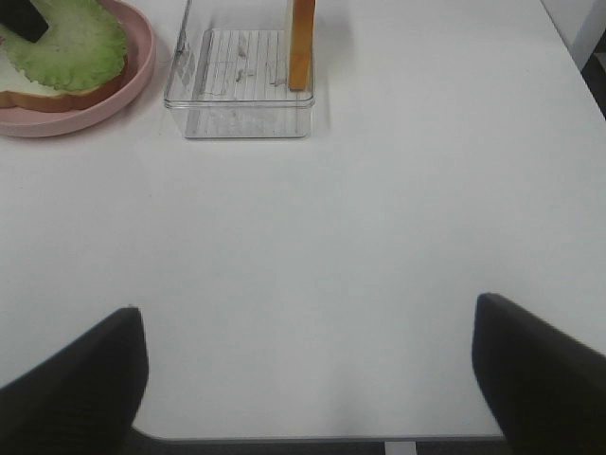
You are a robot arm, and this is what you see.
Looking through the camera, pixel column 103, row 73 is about 469 millimeters away.
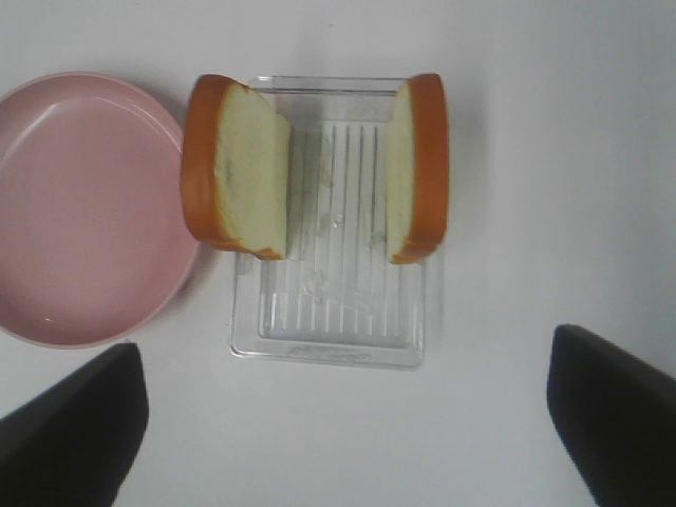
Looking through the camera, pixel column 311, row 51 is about 428 millimeters away.
